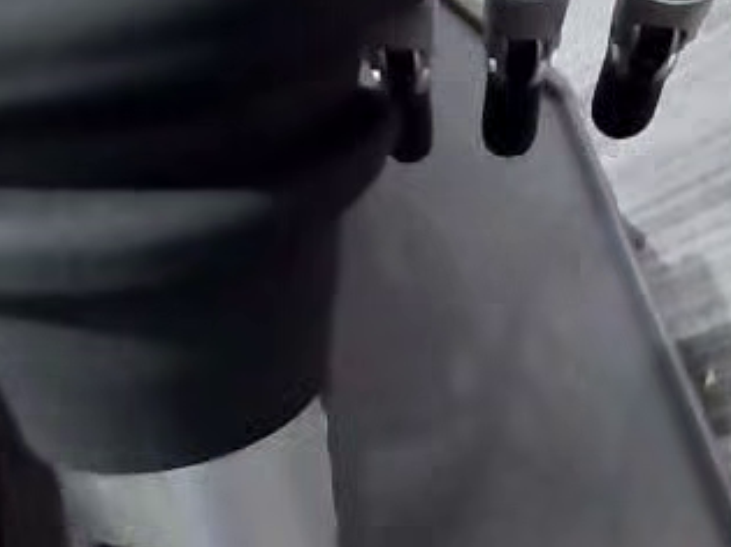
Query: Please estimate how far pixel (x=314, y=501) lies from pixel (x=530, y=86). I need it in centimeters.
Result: 9.9 cm
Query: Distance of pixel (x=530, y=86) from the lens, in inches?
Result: 5.6 in
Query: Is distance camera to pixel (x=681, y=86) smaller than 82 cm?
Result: yes
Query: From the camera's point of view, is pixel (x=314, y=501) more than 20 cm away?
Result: no
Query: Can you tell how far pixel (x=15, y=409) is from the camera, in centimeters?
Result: 6.6 cm
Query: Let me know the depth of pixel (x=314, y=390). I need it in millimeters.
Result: 73 mm
